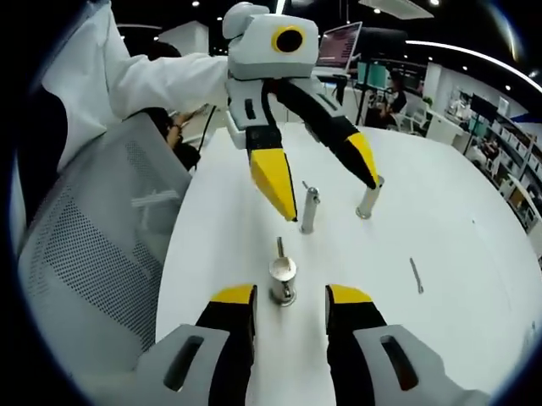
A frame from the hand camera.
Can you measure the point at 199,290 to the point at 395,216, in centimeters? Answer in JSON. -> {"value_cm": 29.2}
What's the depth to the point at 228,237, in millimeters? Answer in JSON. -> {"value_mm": 218}
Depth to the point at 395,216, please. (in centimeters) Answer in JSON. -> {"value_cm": 24.7}
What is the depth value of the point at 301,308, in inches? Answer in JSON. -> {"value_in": 6.2}
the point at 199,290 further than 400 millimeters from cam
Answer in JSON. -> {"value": false}
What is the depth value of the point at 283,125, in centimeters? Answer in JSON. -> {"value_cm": 51.3}
